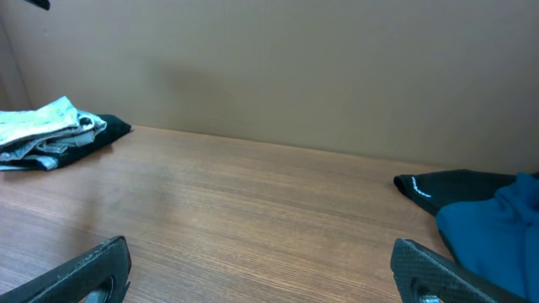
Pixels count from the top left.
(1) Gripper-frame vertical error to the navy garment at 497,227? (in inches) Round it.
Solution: The up/down offset of the navy garment at 497,227 from the tool axis, in the end effector's frame, is 7 inches down.
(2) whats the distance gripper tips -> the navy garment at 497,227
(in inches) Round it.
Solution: The fingertips are 16 inches from the navy garment at 497,227.
